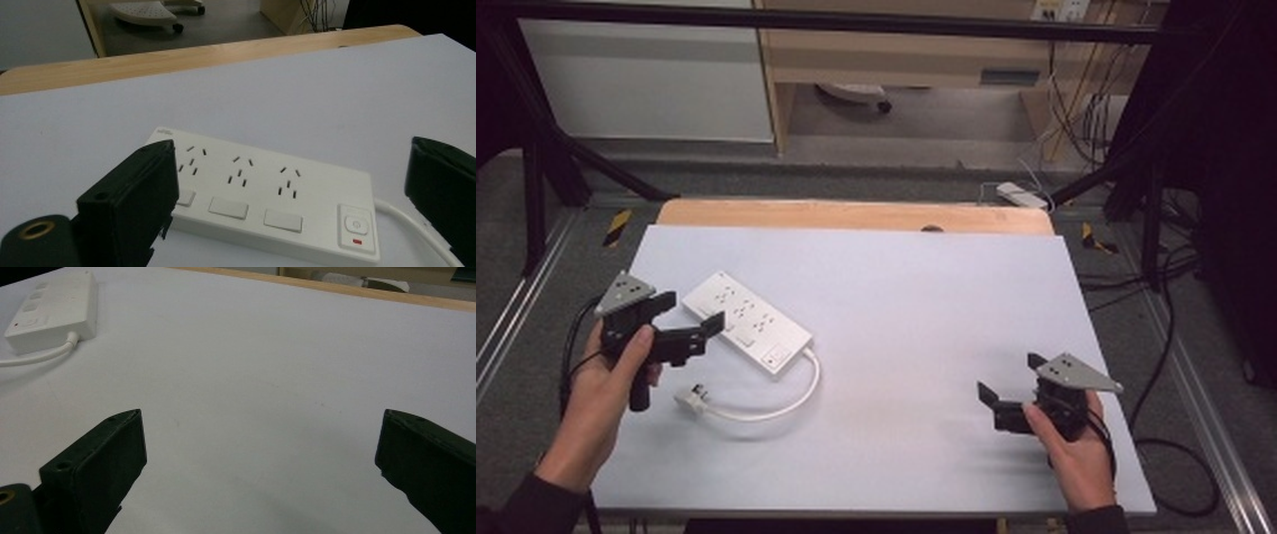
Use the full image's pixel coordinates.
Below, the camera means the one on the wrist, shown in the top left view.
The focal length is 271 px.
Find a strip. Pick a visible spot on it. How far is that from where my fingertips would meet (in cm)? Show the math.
Where the fingertips would meet: pixel (286, 153), depth ≈ 11.4 cm
Strip: pixel (267, 197), depth ≈ 22.4 cm
Ahead = object depth - fingertip depth = 22.4 - 11.4 = 11.0 cm
Right of the fingertips ≈ -0.6 cm
Down from the fingertips ≈ 4.4 cm
Distance = √(ahead² + right² + down²) = √(11.0² + (-0.6)² + 4.4²) = 11.9 cm
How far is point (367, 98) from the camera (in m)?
0.388
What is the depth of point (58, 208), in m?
0.220
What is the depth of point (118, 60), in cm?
40.9
